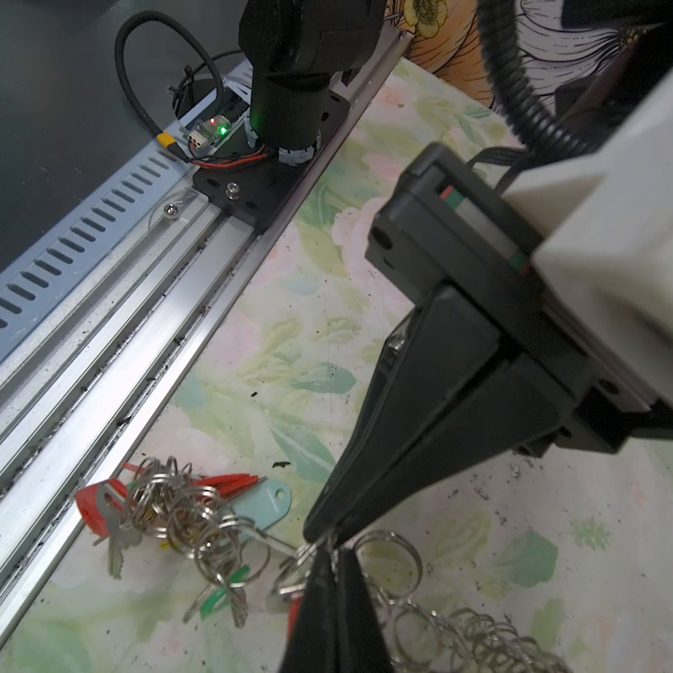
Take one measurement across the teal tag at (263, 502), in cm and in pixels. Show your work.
True span ≈ 2.4 cm
Edge pixels: (254, 487), (276, 523)
Span in pixels = √((276 - 254)² + (523 - 487)²) = 42 px
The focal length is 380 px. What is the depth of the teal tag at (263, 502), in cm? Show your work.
Distance = focal length · true span / span in pixels = 380 · 2.4 / 42 = 21.7 cm
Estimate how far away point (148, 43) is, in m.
0.368
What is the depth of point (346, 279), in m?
0.317
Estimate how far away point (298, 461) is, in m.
0.244
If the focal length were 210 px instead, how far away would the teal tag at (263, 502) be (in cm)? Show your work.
Distance = focal length · true span / span in pixels = 210 · 2.4 / 42 = 12.0 cm
